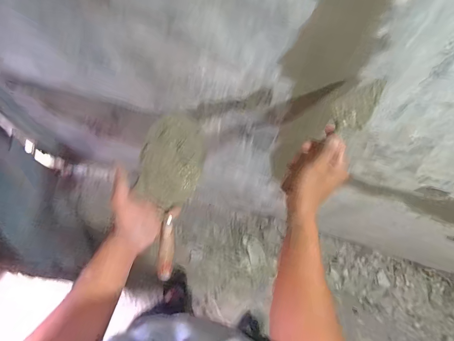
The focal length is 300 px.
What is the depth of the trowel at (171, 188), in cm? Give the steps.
Endpoints: (201, 129), (158, 275)
Physical size ≈ 26.1 cm
Apparent size = √((201 − 158)² + (275 − 129)²) = 152 px
Distance from the camera = focal length × physical size ÷ apparent size = 300 × 26.1 ÷ 152 = 51.5 cm
